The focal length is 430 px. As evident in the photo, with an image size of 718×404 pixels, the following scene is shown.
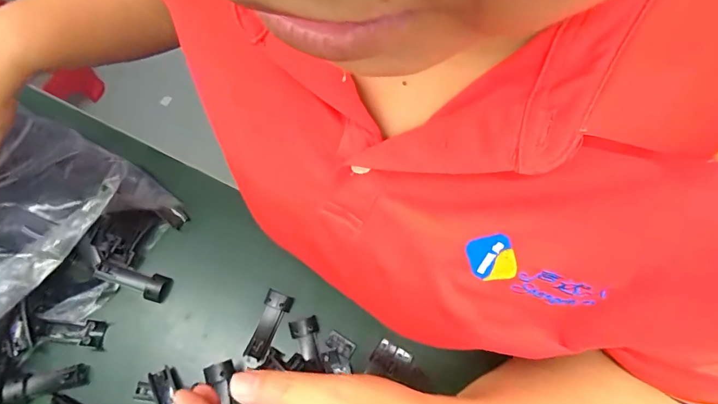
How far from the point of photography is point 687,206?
0.517ft

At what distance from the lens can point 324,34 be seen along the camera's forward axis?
0.092 m

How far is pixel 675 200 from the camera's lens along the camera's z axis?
159 millimetres

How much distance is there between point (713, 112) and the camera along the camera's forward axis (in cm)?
13.7

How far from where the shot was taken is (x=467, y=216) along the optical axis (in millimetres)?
215

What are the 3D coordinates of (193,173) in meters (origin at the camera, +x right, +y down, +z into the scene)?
(-0.201, -0.035, 0.520)

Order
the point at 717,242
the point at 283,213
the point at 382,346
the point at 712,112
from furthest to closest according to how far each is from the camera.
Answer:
1. the point at 382,346
2. the point at 283,213
3. the point at 717,242
4. the point at 712,112

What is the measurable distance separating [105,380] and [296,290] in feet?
0.592

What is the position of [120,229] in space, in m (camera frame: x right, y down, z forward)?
(-0.227, 0.026, 0.410)

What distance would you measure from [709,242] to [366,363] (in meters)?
0.280

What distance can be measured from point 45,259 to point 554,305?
1.286 ft

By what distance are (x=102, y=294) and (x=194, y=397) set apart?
0.745ft

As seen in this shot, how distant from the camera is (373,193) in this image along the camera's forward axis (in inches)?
9.61

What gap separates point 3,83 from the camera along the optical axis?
1.085ft

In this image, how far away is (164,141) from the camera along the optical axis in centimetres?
74.2

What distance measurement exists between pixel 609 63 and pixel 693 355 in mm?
152

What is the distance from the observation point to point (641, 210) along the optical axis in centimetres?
16.8

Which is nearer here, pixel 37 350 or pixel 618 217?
pixel 618 217

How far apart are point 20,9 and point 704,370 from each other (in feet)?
1.681

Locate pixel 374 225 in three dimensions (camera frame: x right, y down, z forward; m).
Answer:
(0.009, 0.014, 0.253)

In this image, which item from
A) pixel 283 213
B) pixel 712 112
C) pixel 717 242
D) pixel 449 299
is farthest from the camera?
pixel 283 213

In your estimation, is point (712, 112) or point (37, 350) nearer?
point (712, 112)

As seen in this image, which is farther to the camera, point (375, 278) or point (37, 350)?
point (37, 350)
